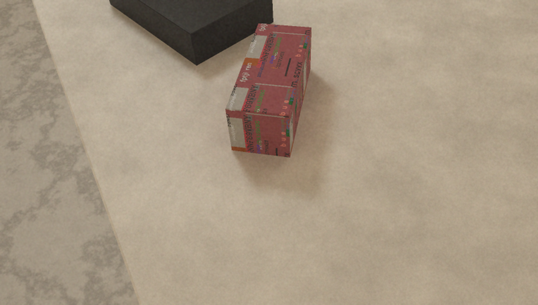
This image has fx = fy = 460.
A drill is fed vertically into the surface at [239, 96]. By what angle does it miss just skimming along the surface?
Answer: About 90 degrees.
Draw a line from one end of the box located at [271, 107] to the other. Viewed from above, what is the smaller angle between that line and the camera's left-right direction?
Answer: About 78 degrees.
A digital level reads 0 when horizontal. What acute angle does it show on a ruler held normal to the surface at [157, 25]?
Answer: About 0 degrees.
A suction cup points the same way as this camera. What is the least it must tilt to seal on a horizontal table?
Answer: About 42 degrees.
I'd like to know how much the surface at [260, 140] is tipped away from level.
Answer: About 90 degrees.
